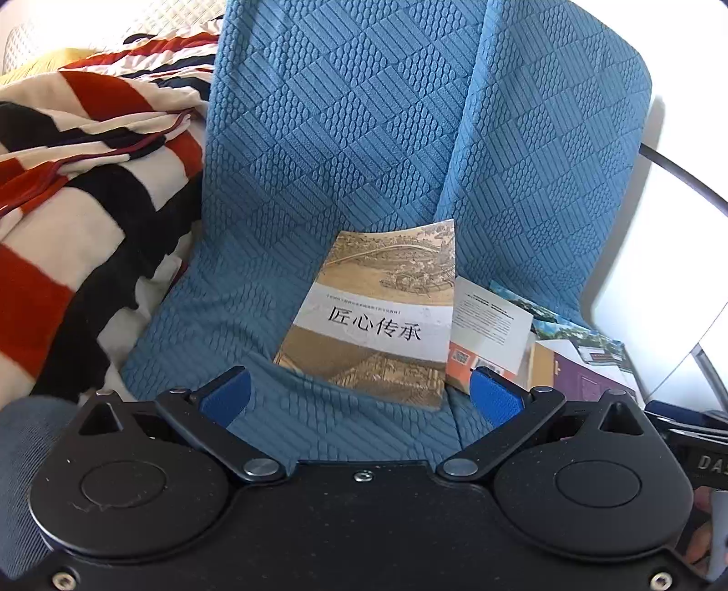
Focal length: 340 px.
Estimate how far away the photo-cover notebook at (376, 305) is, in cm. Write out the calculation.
Real size ≈ 18.7 cm
Edges: (305, 297), (451, 315)
Size in the image = √((451 − 305)² + (315 − 297)²) = 147 px
Depth = focal length × real size ÷ size in the image = 340 × 18.7 ÷ 147 = 43.3 cm
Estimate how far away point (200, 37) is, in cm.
76.8
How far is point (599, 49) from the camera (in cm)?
34.2
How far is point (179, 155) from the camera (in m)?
0.442
